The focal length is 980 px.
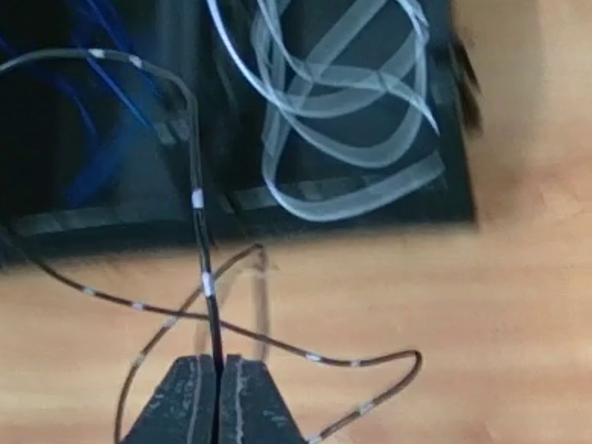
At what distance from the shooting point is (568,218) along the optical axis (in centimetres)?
44.2

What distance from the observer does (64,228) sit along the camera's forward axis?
1.560ft

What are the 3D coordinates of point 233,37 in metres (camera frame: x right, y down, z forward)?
(-0.030, -0.086, 0.462)

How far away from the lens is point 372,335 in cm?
45.7

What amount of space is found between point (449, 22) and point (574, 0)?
9.9cm

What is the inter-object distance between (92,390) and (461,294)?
19.4 cm

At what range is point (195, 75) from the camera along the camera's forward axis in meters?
0.43

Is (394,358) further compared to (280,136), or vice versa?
(280,136)

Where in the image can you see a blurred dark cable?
(215, 329)

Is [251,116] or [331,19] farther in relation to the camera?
[331,19]

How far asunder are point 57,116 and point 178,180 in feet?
0.43

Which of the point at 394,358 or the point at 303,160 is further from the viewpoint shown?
the point at 303,160

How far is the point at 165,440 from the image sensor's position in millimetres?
104

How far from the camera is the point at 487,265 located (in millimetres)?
448

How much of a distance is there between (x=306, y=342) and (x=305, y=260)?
0.132 feet

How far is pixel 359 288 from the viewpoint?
0.47 metres

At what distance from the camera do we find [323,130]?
0.49m

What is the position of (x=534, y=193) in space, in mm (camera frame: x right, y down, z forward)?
(106, -12, 450)
